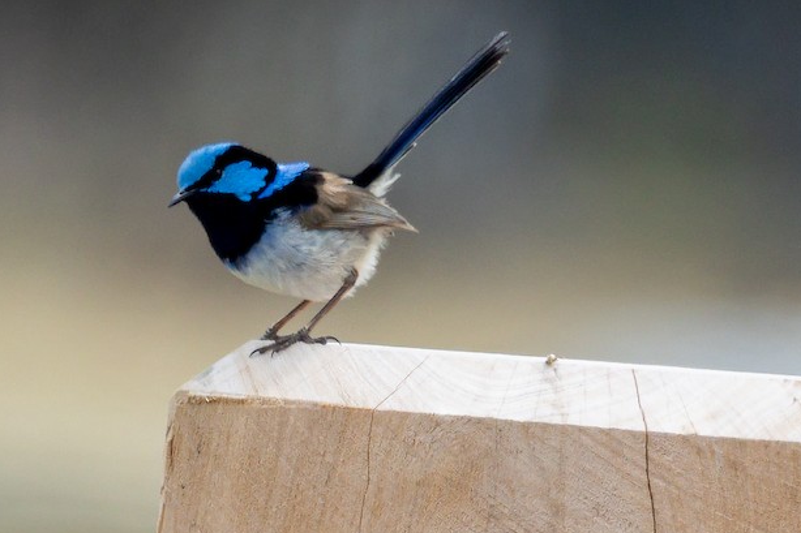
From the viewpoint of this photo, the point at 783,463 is 32.2 cm away.
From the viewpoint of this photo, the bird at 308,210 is 56.4 cm away.
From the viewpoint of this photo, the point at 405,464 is 32.6 cm away.
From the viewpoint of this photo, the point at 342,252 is 56.6 cm away.
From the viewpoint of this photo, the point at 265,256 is 55.2 cm away.
